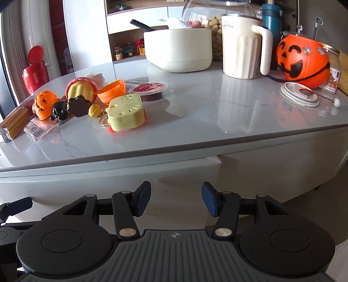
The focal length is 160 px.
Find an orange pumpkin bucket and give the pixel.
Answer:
(302, 58)

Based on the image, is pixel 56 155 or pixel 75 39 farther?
pixel 75 39

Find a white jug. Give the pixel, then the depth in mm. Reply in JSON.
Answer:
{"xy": [244, 48], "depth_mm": 238}

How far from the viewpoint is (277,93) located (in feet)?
0.782

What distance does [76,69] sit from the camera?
1.223m

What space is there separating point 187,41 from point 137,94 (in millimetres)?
181

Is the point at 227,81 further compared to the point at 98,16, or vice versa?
the point at 98,16

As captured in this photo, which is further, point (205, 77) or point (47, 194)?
point (205, 77)

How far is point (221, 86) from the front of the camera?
25.4 centimetres

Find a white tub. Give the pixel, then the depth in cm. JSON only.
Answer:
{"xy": [178, 50], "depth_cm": 27.9}

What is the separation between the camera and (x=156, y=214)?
0.692ft

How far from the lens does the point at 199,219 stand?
23.2 cm

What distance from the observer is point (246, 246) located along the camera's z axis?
45 mm

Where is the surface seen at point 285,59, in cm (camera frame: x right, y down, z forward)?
(23.8, -18.8, 25.4)

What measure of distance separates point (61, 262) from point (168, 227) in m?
0.229

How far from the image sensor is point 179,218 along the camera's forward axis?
22.3 cm

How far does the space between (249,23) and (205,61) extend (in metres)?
0.127

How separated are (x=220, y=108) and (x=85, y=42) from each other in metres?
1.520

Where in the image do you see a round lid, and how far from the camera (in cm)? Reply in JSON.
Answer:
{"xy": [300, 94], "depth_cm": 21.4}

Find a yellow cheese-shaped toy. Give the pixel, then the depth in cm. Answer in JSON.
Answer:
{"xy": [126, 115], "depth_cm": 14.4}

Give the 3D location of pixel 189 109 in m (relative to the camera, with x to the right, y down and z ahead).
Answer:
(0.017, -0.046, 0.197)

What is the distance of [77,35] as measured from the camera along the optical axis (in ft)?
3.298
